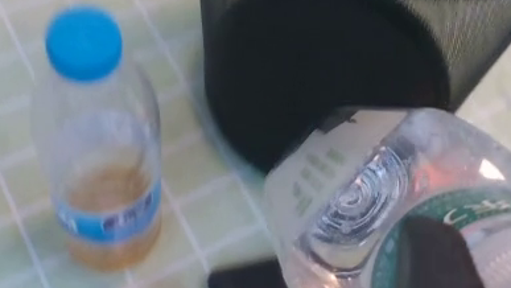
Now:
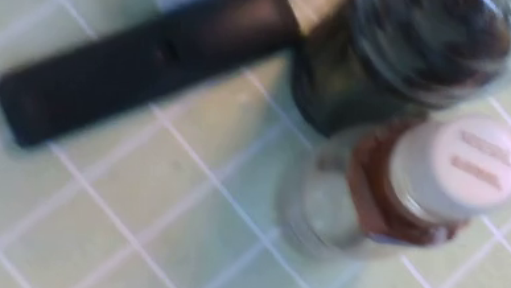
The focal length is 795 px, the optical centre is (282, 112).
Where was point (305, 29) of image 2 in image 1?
hidden
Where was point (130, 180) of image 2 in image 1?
out of view
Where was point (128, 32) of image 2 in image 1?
hidden
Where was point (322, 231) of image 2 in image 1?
out of view
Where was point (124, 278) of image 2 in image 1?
out of view
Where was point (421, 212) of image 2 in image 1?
out of view
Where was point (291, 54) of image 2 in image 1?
out of view
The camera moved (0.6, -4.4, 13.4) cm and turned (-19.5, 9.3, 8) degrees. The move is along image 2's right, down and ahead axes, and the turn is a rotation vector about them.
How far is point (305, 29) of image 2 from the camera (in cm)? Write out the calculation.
In image 1: hidden, so can't triangulate
Estimated depth ≈ 41.5 cm
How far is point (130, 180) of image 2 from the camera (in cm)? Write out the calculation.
In image 1: out of view, so can't triangulate
Estimated depth ≈ 38.0 cm
